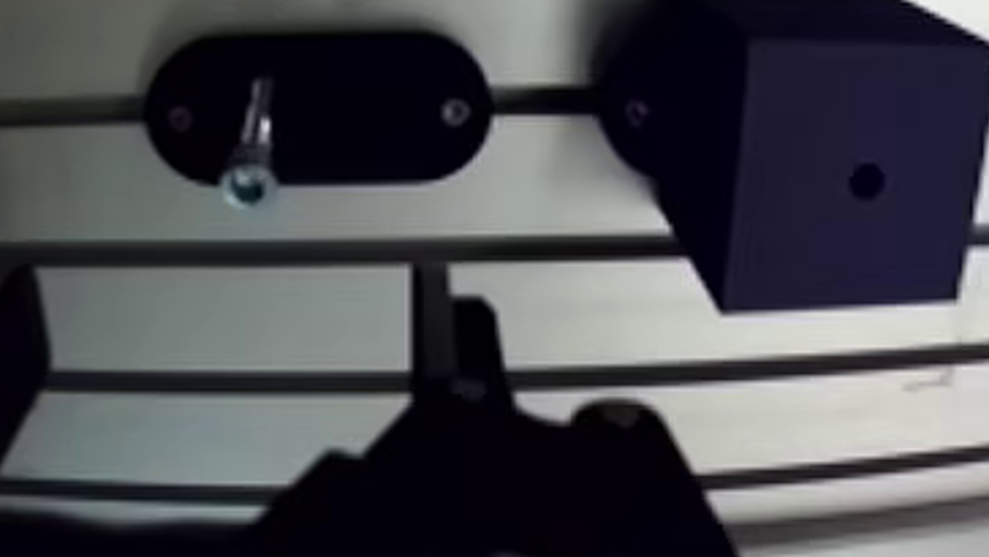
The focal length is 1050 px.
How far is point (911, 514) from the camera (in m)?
0.381
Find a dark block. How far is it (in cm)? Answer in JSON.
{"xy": [794, 104], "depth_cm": 24.5}
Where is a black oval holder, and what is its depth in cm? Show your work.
Position in the image: (384, 104)
Edge pixels: (145, 112), (490, 105)
Size in the image = √((490 − 145)² + (112 − 105)²) = 345 px
Real size ≈ 10.4 cm
Depth = focal length × real size ÷ size in the image = 1050 × 10.4 ÷ 345 = 31.7 cm
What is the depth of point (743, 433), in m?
0.365
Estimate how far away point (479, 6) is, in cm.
30.8
